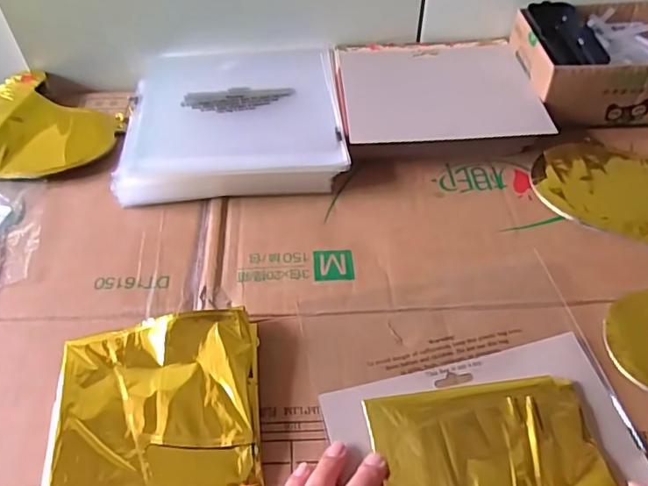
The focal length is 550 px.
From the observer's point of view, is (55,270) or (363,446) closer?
(363,446)

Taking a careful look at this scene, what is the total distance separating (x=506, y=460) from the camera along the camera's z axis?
35.8cm

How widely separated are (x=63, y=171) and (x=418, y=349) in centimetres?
40.3

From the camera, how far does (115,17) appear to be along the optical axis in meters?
0.65

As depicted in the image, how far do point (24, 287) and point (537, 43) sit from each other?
549 millimetres

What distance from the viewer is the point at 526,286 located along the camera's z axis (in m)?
0.44

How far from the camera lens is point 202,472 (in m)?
0.35

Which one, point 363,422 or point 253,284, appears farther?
point 253,284

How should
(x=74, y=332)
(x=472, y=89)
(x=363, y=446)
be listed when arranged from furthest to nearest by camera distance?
(x=472, y=89)
(x=74, y=332)
(x=363, y=446)

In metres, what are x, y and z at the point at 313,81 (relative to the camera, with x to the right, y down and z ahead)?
(-0.012, -0.181, 0.614)

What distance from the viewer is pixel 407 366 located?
1.315ft

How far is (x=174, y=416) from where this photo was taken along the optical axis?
37.3cm

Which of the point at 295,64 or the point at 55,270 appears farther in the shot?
the point at 295,64

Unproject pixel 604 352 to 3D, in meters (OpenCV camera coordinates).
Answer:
(0.205, 0.080, 0.414)

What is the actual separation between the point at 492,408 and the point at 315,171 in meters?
0.26

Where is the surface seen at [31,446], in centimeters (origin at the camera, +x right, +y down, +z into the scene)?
(-20.0, 13.9, 36.3)

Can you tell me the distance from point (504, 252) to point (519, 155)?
5.48 inches

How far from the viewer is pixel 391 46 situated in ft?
2.15

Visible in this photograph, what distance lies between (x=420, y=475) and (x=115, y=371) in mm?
224

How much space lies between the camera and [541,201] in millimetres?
521

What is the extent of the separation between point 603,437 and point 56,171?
0.54 m

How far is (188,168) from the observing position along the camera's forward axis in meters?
0.51

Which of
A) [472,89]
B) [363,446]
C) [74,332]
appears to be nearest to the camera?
[363,446]
